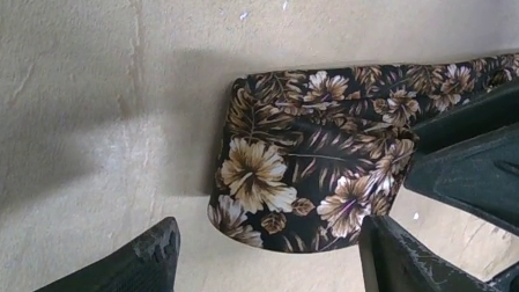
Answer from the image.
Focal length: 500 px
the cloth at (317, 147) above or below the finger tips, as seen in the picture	above
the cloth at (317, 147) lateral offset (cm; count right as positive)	1.2
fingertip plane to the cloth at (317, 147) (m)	0.034
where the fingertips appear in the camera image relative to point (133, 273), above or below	above
